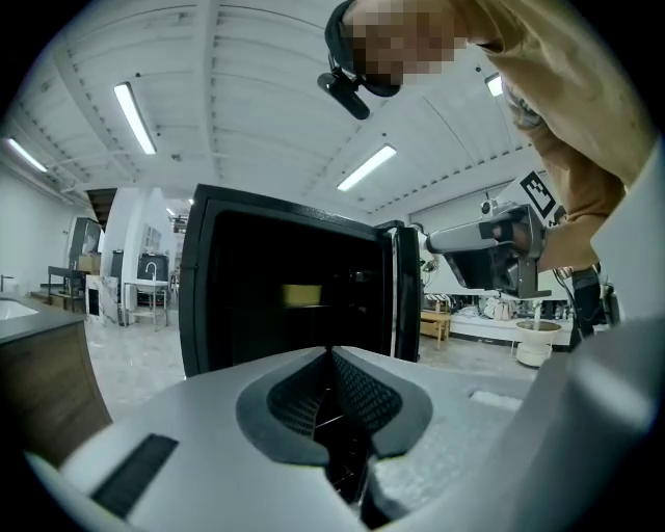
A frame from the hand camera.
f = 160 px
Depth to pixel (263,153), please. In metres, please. 2.008 metres.
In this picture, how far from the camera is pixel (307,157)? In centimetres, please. 217.6 centimetres.
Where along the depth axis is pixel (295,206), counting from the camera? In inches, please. 9.3 inches.
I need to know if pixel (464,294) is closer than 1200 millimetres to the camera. Nope.
